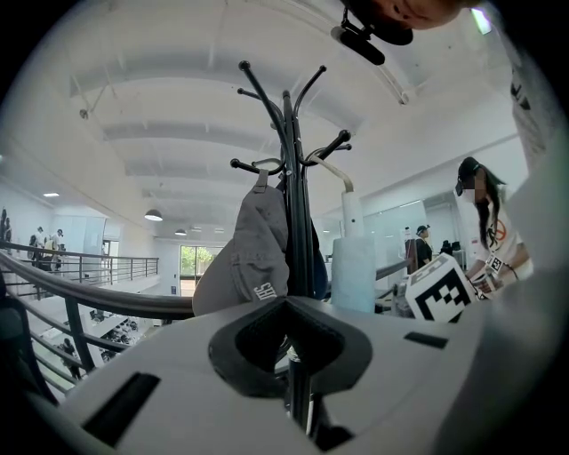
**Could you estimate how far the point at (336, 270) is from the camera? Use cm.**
That's 16.7 centimeters.

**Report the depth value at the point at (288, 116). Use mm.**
The point at (288, 116) sits about 319 millimeters away.

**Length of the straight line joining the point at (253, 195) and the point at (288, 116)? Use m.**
Around 0.288 meters, point to point.

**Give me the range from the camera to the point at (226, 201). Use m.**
Maybe 5.125 meters.

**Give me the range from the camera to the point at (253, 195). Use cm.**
It's 22.2 centimeters away.

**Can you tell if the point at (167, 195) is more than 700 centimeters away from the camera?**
No

